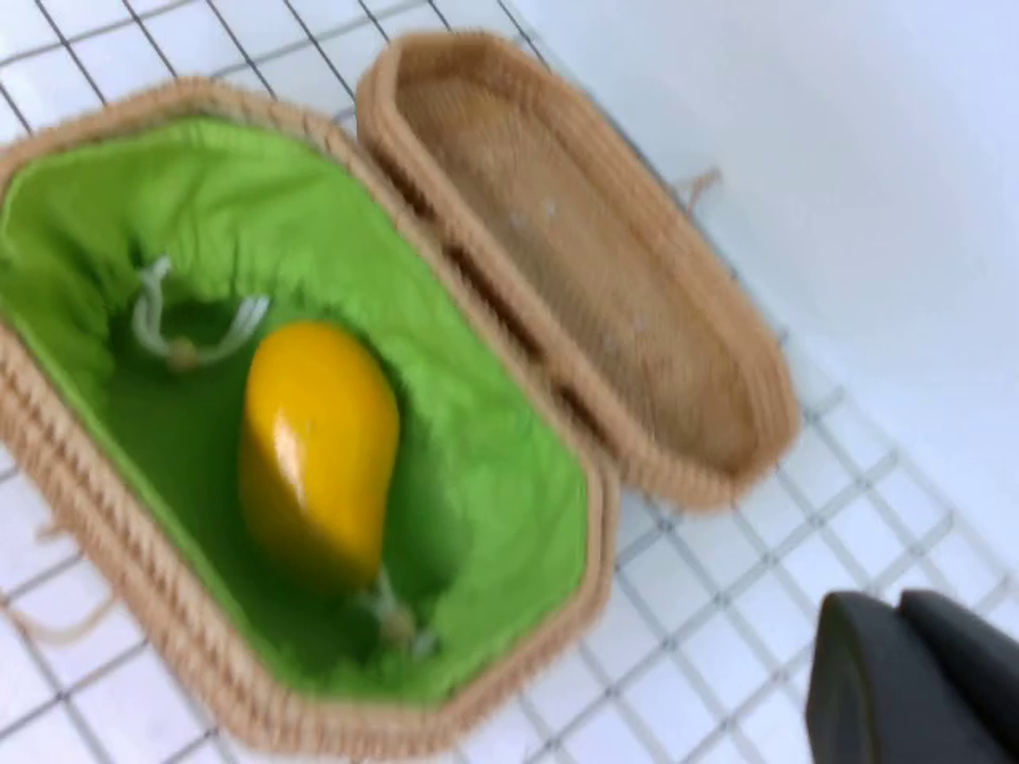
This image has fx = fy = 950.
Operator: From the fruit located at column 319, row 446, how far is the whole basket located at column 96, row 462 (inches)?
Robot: 3
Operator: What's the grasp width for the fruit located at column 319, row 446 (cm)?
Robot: 6
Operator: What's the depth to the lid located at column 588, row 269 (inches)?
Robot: 22
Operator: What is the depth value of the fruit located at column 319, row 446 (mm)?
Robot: 371
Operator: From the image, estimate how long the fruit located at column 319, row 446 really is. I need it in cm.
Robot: 10
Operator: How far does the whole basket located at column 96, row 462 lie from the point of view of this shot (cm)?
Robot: 31
